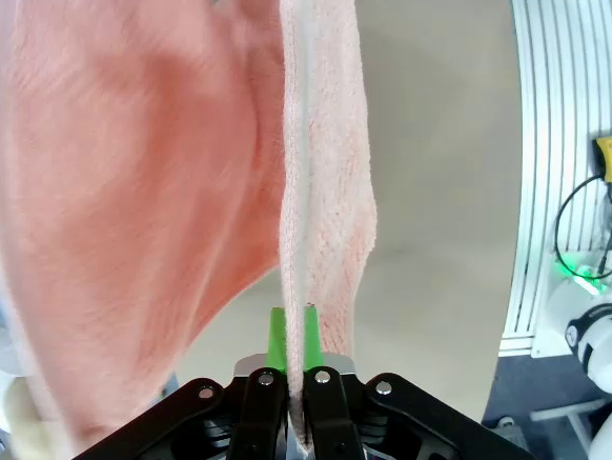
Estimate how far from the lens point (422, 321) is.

57.2 cm

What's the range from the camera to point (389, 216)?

53.4 cm

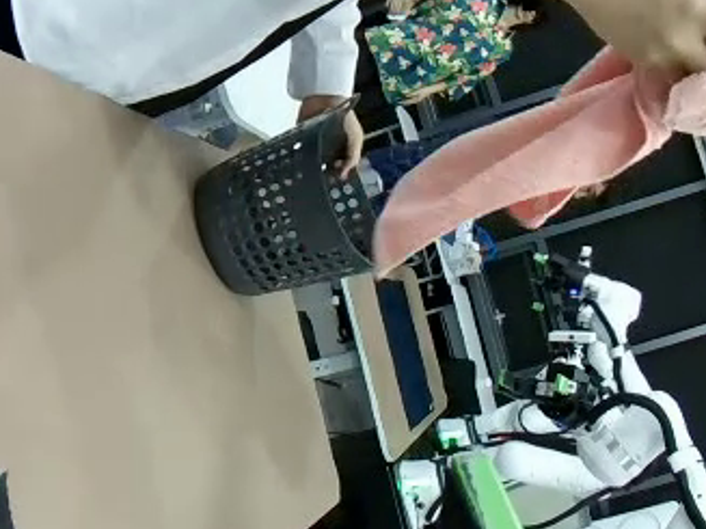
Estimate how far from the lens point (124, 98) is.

88.8 cm

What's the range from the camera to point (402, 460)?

239.1 cm

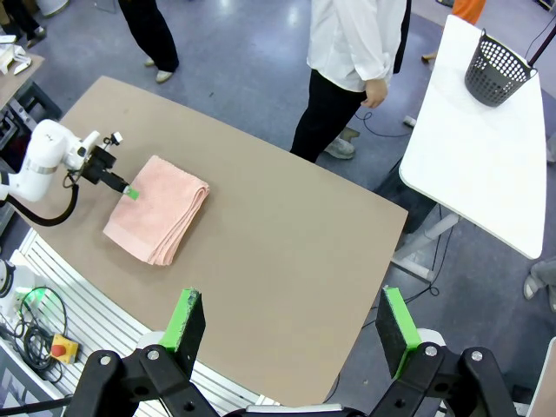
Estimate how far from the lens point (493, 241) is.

171.9 cm

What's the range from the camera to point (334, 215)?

81.7 cm

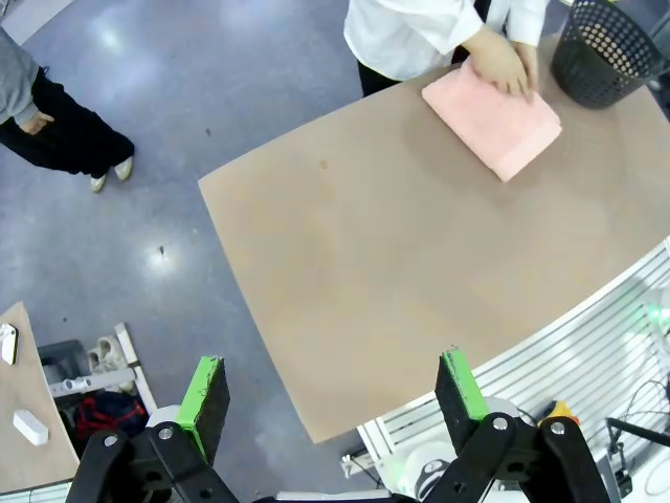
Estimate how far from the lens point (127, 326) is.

166.2 cm

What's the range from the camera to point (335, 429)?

68.3 cm

